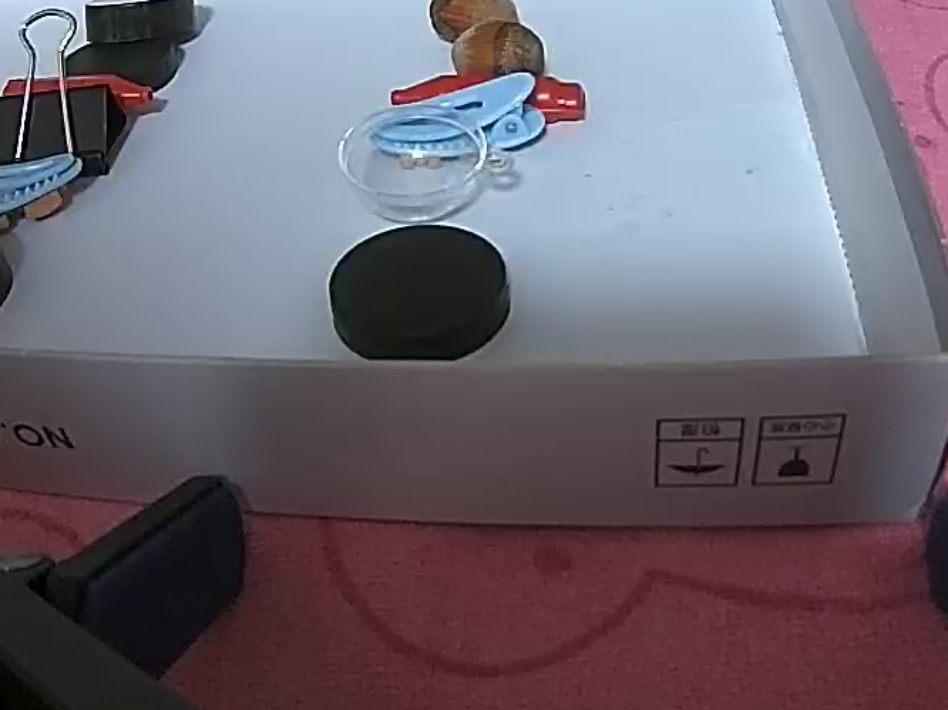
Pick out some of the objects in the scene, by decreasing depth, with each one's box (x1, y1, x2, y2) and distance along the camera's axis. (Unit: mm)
- black round disc: [65, 38, 184, 90], 266 mm
- brown nut: [451, 20, 545, 75], 252 mm
- blue hair clip: [369, 71, 545, 158], 232 mm
- black round disc: [329, 225, 510, 360], 191 mm

